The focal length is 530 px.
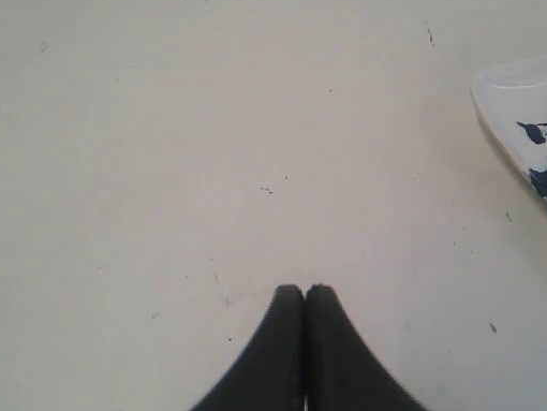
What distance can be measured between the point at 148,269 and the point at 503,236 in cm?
19.3

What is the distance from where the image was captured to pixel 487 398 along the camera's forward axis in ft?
0.765

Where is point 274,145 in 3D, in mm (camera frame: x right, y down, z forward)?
(0, -39, 340)

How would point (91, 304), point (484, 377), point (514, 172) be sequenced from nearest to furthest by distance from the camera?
1. point (484, 377)
2. point (91, 304)
3. point (514, 172)

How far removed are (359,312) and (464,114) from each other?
17.8 cm

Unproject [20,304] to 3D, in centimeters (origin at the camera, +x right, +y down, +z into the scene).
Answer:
(-12.2, 4.8, 26.7)

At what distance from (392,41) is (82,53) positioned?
247 millimetres

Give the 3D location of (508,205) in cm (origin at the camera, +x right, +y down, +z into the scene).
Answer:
(13.7, 0.0, 30.4)

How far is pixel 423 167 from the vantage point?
0.325 m

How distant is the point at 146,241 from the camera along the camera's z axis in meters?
0.291

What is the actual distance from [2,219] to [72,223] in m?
0.038

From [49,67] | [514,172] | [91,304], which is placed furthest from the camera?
[49,67]

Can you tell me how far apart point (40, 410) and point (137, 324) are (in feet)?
0.169

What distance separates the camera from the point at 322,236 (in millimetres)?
291

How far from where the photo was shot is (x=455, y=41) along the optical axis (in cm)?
42.5

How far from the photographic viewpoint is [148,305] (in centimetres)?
26.6

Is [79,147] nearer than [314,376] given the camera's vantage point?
No

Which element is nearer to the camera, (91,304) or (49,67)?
(91,304)

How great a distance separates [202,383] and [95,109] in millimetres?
211

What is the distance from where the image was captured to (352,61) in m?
0.406

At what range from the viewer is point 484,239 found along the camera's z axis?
28.8 centimetres

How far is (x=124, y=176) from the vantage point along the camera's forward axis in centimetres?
32.3

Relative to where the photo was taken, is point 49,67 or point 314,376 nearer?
point 314,376
